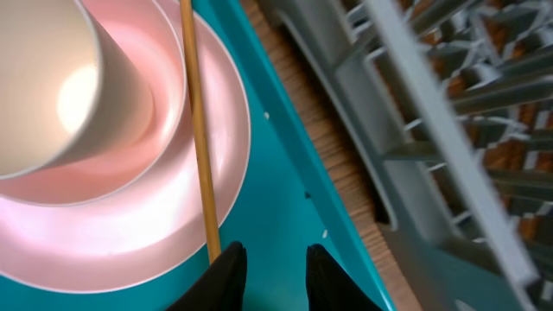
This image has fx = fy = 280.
Query: Am I closer to the dish rack at (425, 91) or to the white cup at (78, 104)?
Result: The dish rack.
Query: How far up or down in the gripper frame must the TCP shift to be aligned with the chopstick at (187, 13)? A rough figure will do.
Result: 8 cm up.
Query: What's the depth to the plate at (92, 247)? A rough figure will do.
Result: About 18 cm.
Query: Relative to the gripper, how far over to the left or right is the plate at (92, 247)? A rough figure will do.
Result: 12 cm to the left.
